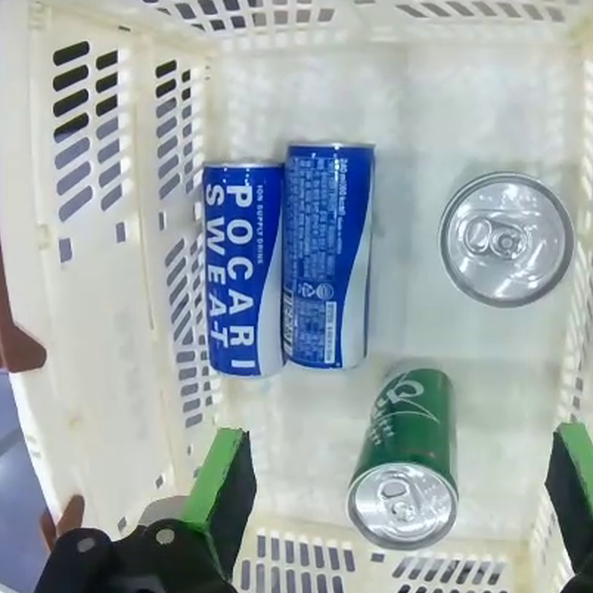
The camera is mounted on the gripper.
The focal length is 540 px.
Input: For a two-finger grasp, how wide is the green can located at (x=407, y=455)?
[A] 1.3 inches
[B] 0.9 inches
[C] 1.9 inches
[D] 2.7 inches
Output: C
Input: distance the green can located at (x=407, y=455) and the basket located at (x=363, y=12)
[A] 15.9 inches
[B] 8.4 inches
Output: B
